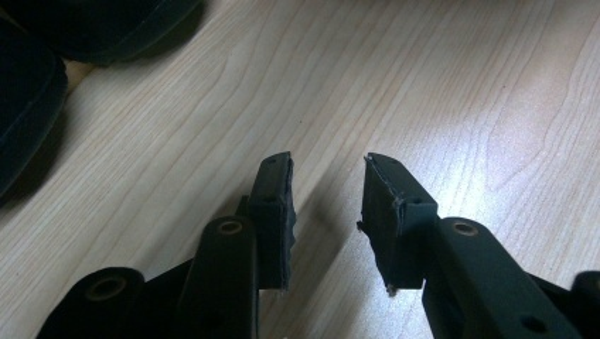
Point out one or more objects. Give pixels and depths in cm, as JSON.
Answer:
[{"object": "rounded dark shoes", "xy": [27, 91], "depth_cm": 10.3}, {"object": "tabletop", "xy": [437, 85], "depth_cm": 14.2}]

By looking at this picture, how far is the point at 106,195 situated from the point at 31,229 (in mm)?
31

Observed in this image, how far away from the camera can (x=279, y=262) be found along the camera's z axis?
76mm

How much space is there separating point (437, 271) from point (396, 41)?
0.117 meters

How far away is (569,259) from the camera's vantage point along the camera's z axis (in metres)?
0.122

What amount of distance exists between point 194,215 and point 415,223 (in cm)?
8.7

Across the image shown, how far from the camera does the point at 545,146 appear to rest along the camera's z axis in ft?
0.443

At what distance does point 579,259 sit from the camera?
12.2 centimetres

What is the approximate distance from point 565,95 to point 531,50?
0.088ft

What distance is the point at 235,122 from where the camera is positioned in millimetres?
136

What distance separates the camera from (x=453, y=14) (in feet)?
0.505

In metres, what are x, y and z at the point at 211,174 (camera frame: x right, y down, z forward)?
(-0.037, 0.002, 0.129)

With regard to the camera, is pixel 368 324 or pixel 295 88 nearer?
pixel 368 324

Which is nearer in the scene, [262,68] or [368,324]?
[368,324]

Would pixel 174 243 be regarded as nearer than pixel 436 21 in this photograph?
Yes

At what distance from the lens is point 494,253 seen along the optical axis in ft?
0.203

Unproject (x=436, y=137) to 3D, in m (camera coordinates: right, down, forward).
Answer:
(0.060, -0.014, 0.135)

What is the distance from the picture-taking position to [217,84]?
141 millimetres
